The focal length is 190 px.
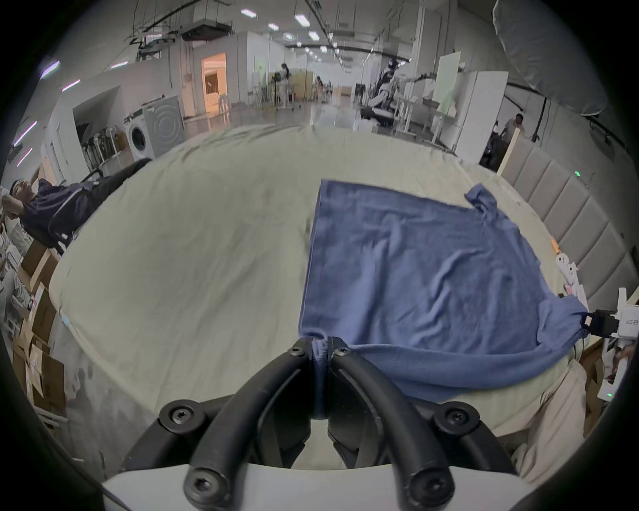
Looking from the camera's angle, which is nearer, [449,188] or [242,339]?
[242,339]

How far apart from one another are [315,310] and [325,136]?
73.6 centimetres

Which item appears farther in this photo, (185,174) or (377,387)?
(185,174)

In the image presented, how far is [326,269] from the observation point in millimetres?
266

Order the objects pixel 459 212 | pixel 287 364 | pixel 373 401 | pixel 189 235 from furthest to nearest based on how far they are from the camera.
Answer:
pixel 459 212 > pixel 189 235 > pixel 287 364 > pixel 373 401

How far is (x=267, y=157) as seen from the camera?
0.512 meters

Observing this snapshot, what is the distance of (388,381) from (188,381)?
222 millimetres

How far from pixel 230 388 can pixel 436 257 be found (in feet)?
1.190

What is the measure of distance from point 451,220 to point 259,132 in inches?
33.06

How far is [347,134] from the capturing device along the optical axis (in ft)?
2.449

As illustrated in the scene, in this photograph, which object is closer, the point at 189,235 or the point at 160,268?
the point at 160,268

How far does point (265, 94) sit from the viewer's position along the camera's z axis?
4398mm

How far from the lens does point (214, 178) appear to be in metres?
0.425

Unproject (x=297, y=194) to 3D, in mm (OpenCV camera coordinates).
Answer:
(-47, -129, 382)

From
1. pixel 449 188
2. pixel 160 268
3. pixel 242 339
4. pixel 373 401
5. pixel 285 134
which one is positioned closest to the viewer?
pixel 373 401

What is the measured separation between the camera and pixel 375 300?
23.8 cm

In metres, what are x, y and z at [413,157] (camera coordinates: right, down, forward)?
(0.384, -0.405, 0.644)

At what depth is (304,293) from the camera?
0.789 ft

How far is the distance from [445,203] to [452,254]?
0.197 m

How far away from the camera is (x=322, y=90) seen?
16.295ft

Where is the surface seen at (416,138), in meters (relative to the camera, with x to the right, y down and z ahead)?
(1.898, -2.300, 2.928)

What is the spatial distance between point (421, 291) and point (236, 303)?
0.259 meters

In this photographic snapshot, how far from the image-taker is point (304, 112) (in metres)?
3.734
